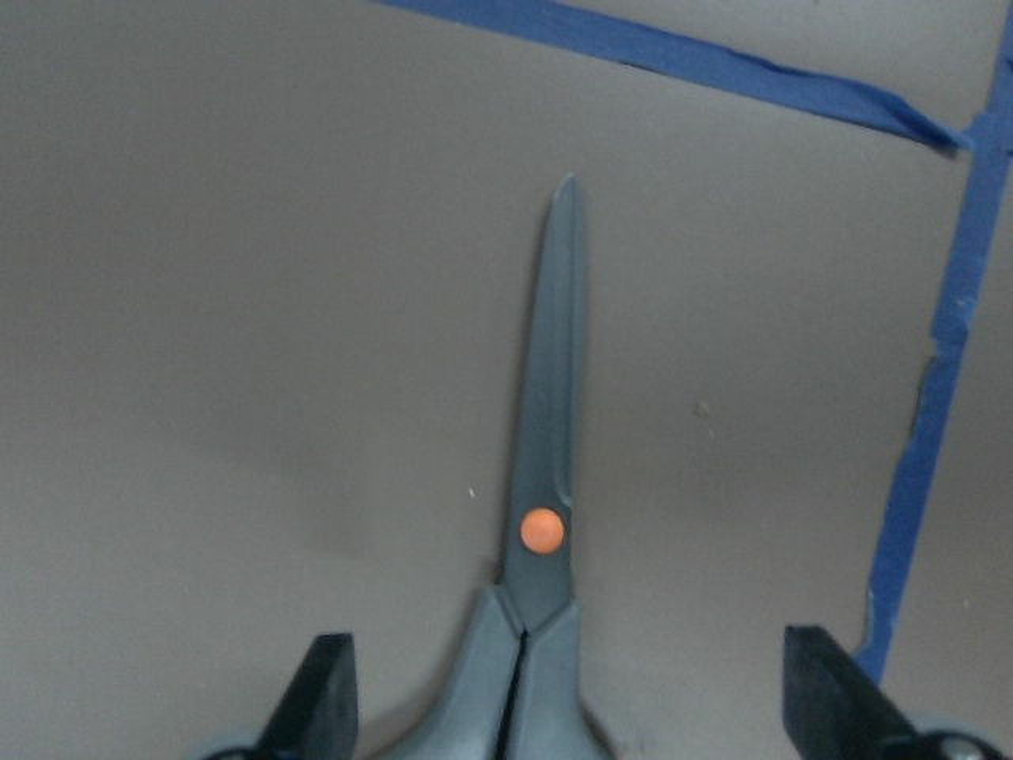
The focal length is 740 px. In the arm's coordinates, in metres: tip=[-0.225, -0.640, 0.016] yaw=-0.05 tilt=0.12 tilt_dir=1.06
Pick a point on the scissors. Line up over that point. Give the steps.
Scissors: at (508, 705)
Spot straight below the gripper: (558, 628)
Error right in the image ≈ -0.012 m
Error up in the image ≈ -0.019 m
Image right, in the arm's axes = (cos(yaw), sin(yaw)) = (cos(-0.05), sin(-0.05)) = (0.999, -0.050)
Image up, in the arm's axes = (-sin(yaw), cos(yaw)) = (0.050, 0.999)
Move = error right × image right + error up × image up = -0.012 × (0.999, -0.050) + (-0.019) × (0.050, 0.999) = (-0.013, -0.018) m
Target = tip + move = (-0.225, -0.640) + (-0.013, -0.018) = (-0.238, -0.658) m
Length of the move = √((-0.013)² + (-0.018)²) = 0.022 m
Lined up already (within 0.02 m)? 0.022 ≥ 0.02, so no
